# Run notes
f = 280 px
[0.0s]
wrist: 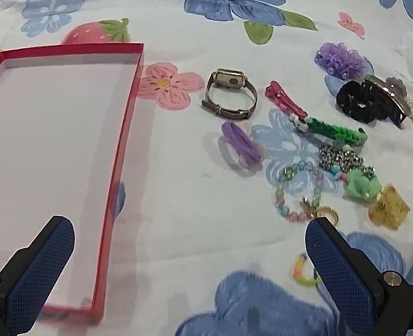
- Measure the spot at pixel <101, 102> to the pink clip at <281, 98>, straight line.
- Around 203 millimetres.
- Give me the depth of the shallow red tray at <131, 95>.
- Around 251 millimetres.
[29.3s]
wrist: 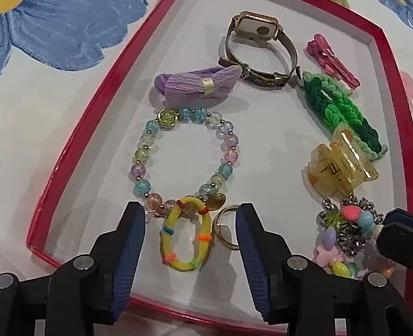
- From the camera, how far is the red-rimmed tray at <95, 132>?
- Around 136 millimetres.
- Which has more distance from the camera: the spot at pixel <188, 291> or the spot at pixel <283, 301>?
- The spot at pixel <188, 291>.
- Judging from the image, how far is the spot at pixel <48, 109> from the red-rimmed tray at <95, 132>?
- Around 33 millimetres.
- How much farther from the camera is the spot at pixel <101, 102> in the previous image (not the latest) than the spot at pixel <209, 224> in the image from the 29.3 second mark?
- 138 millimetres.
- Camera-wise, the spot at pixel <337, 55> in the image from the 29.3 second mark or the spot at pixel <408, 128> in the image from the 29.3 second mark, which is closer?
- The spot at pixel <408, 128> in the image from the 29.3 second mark.
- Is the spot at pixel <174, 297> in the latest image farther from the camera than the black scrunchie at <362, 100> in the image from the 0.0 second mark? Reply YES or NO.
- NO.
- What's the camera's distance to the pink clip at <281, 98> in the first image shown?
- Around 310 millimetres.
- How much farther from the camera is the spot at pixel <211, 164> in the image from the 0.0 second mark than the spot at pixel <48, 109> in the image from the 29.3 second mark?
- 114 millimetres.
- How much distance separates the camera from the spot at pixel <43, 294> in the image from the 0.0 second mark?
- Around 77 millimetres.
